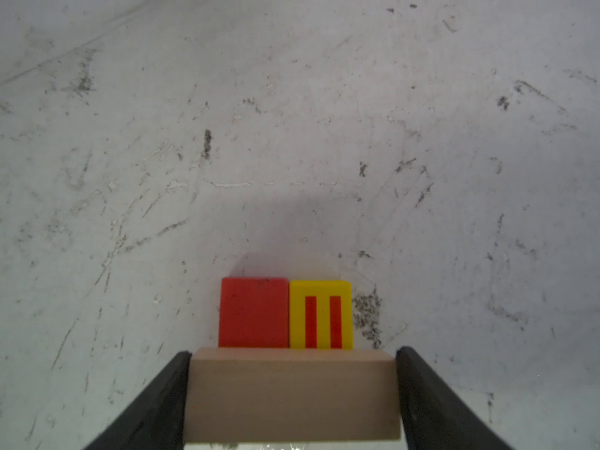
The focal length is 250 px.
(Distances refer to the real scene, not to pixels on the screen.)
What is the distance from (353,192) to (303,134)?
40mm

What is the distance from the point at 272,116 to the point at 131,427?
0.13 m

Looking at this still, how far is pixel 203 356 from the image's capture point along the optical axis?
9.1cm

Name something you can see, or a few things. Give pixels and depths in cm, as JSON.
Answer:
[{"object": "plain tan bar", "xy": [292, 398], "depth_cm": 8.9}, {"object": "red block", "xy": [253, 311], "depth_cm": 11.0}, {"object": "yellow red-striped block", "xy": [320, 313], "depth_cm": 11.3}]

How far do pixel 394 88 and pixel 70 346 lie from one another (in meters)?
0.20

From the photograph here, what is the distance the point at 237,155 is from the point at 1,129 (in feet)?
0.39

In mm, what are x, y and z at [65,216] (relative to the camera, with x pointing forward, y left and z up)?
(120, 115, 4)

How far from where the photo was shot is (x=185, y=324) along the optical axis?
0.12 m

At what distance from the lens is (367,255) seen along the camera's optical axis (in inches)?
5.23

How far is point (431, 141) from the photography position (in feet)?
0.47

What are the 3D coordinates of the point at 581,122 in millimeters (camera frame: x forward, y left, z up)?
(155, -168, 57)

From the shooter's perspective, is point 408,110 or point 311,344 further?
point 408,110

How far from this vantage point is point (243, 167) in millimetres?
132

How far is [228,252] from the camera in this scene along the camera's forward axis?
12.6 cm

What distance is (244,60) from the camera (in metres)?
0.14

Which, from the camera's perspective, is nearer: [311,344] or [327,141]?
[311,344]

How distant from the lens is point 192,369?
0.09m
